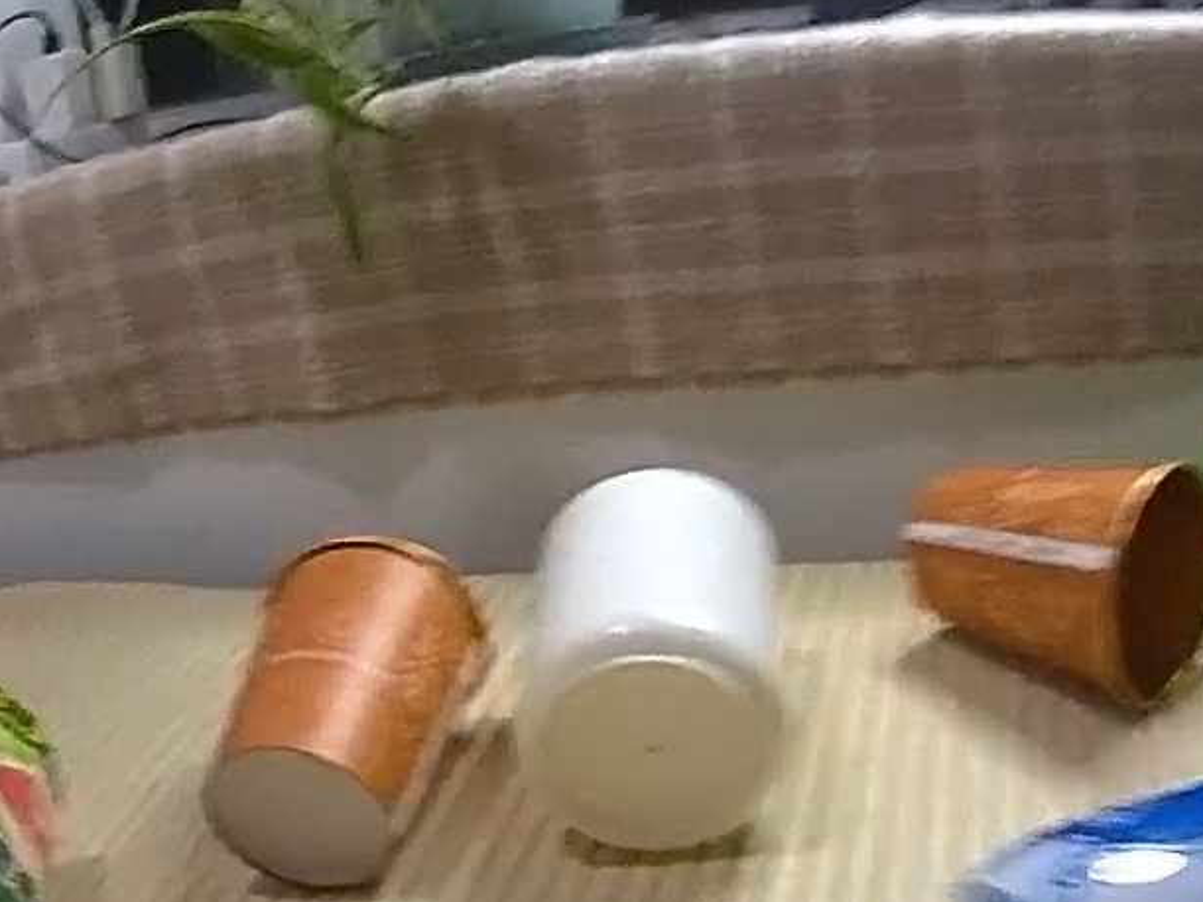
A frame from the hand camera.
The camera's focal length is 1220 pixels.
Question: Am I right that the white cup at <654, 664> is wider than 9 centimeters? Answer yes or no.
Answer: No

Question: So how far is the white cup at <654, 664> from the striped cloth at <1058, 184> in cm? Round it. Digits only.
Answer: 26

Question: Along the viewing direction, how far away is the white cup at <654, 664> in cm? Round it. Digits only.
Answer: 29

